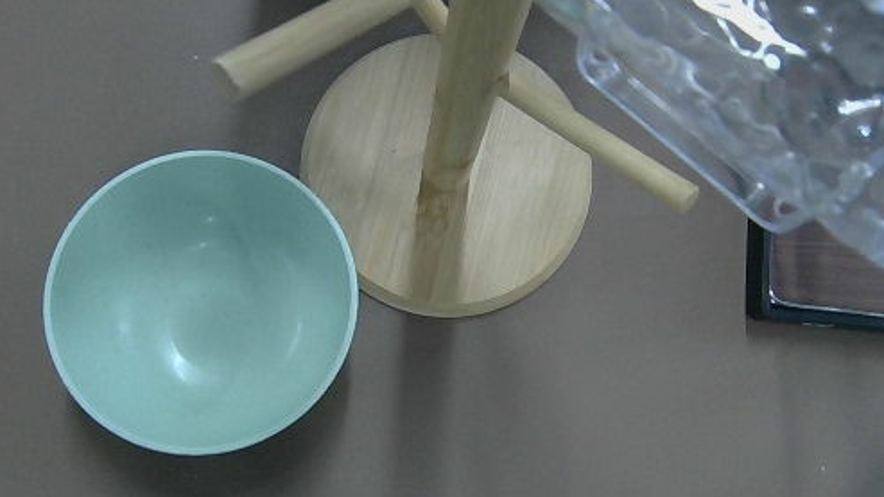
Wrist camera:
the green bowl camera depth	40.5 centimeters
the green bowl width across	13.3 centimeters
